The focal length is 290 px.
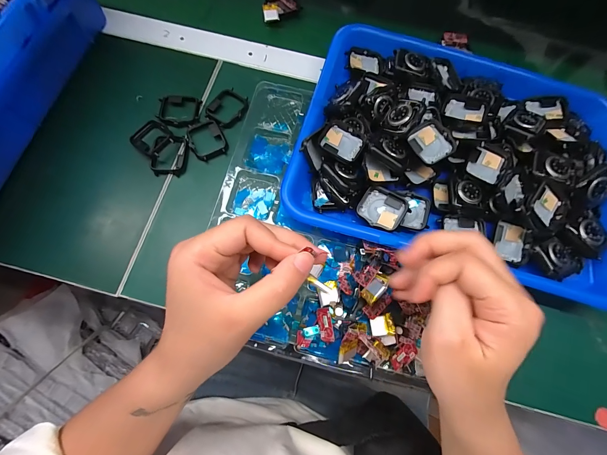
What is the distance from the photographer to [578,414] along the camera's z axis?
26.2 cm

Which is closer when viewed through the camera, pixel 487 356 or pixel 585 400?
pixel 487 356

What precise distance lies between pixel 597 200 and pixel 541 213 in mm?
72

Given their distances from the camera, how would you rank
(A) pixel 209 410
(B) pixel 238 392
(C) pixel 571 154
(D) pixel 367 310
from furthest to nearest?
1. (B) pixel 238 392
2. (A) pixel 209 410
3. (C) pixel 571 154
4. (D) pixel 367 310

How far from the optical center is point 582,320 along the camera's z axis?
28.1 centimetres

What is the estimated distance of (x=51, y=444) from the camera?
0.23 meters

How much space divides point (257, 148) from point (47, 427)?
31.1 cm

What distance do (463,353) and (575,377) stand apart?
0.699ft

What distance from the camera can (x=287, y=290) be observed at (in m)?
0.16

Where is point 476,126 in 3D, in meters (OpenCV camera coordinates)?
(0.174, -0.102, 0.290)

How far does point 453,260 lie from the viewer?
0.540 feet

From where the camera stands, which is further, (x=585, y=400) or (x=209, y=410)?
(x=209, y=410)

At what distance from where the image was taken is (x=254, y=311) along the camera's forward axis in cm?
15.3

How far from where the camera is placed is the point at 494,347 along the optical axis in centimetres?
15.5

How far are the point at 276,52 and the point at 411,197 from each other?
0.819 ft

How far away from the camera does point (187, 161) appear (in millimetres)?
312

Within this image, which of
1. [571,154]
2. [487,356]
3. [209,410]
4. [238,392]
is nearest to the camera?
[487,356]

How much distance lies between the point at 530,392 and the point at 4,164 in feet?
1.86

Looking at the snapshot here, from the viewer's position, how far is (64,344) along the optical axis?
63.5 cm

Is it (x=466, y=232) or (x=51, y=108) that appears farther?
(x=51, y=108)

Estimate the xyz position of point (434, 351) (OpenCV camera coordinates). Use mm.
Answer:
(75, 71, 165)

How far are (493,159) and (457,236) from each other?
157 mm

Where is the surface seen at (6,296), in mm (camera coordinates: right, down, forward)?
(-1126, 264, 1094)
